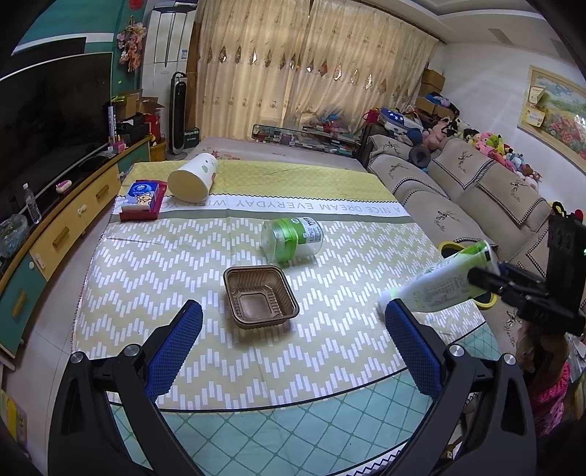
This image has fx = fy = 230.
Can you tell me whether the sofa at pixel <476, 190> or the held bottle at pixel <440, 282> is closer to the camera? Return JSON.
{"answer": "held bottle"}
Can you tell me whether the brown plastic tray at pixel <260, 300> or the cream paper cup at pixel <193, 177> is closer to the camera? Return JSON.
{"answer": "brown plastic tray"}
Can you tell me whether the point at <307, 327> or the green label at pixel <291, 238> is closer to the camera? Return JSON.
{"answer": "point at <307, 327>"}
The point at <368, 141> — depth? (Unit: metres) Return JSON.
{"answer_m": 2.199}
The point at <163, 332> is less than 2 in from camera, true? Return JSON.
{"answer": false}
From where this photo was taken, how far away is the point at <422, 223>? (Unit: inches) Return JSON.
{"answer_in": 50.1}
